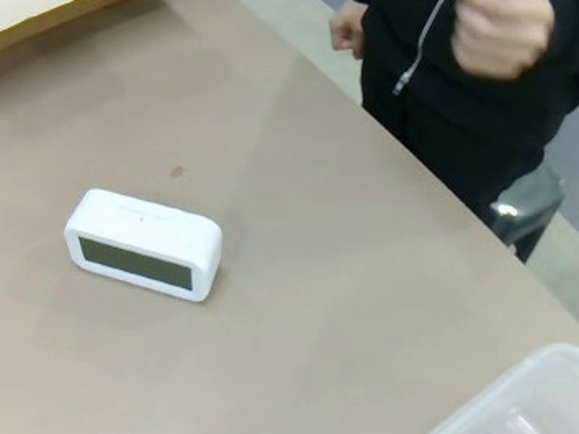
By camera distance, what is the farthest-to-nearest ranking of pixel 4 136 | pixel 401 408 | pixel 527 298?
pixel 4 136 → pixel 527 298 → pixel 401 408

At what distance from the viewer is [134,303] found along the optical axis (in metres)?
0.537

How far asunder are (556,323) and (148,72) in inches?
22.10

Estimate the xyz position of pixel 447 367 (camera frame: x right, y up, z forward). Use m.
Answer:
(0.148, -0.139, 0.532)

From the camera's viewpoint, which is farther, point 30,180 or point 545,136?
point 545,136

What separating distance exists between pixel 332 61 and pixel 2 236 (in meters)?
1.737

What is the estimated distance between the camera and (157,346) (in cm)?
51.5

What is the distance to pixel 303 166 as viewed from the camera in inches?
25.77

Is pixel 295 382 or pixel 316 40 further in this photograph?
pixel 316 40

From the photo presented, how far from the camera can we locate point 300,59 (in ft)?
2.500

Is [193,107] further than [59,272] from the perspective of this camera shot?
Yes

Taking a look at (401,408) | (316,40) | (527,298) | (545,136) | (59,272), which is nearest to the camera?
(401,408)

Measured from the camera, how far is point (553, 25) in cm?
48.3

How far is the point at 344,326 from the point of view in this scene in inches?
21.50

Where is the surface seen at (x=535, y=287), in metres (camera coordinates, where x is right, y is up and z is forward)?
(0.264, -0.071, 0.598)

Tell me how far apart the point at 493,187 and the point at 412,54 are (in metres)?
0.233

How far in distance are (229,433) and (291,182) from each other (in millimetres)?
278

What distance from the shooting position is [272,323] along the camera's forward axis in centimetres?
54.0

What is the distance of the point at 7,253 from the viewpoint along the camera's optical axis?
55.4cm

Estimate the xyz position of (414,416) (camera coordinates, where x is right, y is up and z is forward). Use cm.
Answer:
(11.2, -17.7, 50.1)

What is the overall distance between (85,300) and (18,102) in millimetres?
300

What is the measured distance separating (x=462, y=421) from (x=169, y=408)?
0.801 ft

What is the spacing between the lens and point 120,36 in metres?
0.760
